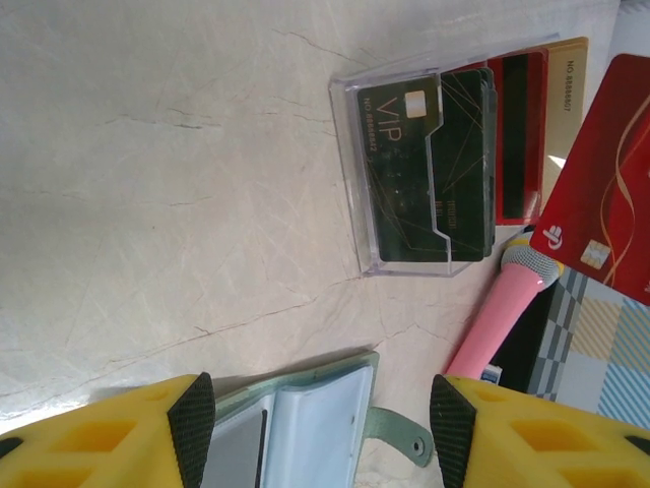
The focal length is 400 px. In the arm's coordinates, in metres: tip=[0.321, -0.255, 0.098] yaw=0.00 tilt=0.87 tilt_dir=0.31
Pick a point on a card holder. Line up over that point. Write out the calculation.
Card holder: pixel (306, 428)
Spot straight below the gripper: (159, 313)
Offset right in the picture ≈ 0.063 m
Offset up in the picture ≈ -0.078 m
Picture right, in the arm's axes = (cos(yaw), sin(yaw)) = (cos(0.00), sin(0.00)) = (1.000, 0.000)
Picture up, in the arm's axes = (-sin(yaw), cos(yaw)) = (0.000, 1.000)
Move = offset right × picture right + offset up × picture up = 0.063 × (1.000, 0.000) + (-0.078) × (0.000, 1.000) = (0.063, -0.078) m
Target = tip + move = (0.321, -0.255) + (0.063, -0.078) = (0.384, -0.333) m
Distance to move = √(0.063² + (-0.078)²) = 0.100 m
Lined up before moving (within 0.02 m)? 0.100 ≥ 0.02, so no
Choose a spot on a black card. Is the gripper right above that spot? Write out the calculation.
Black card: pixel (462, 153)
Spot straight below the gripper: (159, 313)
Offset right in the picture ≈ 0.120 m
Offset up in the picture ≈ 0.056 m
Picture right, in the arm's axes = (cos(yaw), sin(yaw)) = (cos(0.00), sin(0.00)) = (1.000, 0.000)
Picture up, in the arm's axes = (-sin(yaw), cos(yaw)) = (0.000, 1.000)
Move = offset right × picture right + offset up × picture up = 0.120 × (1.000, 0.000) + 0.056 × (0.000, 1.000) = (0.120, 0.056) m
Target = tip + move = (0.321, -0.255) + (0.120, 0.056) = (0.441, -0.199) m
Distance to move = √(0.120² + 0.056²) = 0.132 m
Lined up (within 0.02 m)? 0.132 ≥ 0.02, so no
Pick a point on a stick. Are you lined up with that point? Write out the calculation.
Stick: pixel (503, 310)
Spot straight below the gripper: (159, 313)
Offset right in the picture ≈ 0.288 m
Offset up in the picture ≈ -0.077 m
Picture right, in the arm's axes = (cos(yaw), sin(yaw)) = (cos(0.00), sin(0.00)) = (1.000, 0.000)
Picture up, in the arm's axes = (-sin(yaw), cos(yaw)) = (0.000, 1.000)
Move = offset right × picture right + offset up × picture up = 0.288 × (1.000, 0.000) + (-0.077) × (0.000, 1.000) = (0.288, -0.077) m
Target = tip + move = (0.321, -0.255) + (0.288, -0.077) = (0.609, -0.332) m
Distance to move = √(0.288² + (-0.077)²) = 0.298 m
Lined up (within 0.02 m)? 0.298 ≥ 0.02, so no
